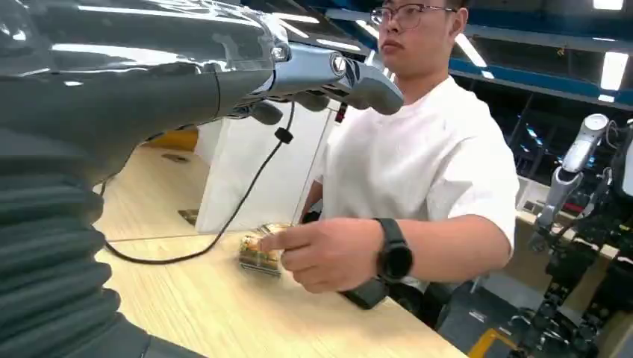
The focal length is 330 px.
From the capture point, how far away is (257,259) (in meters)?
0.44
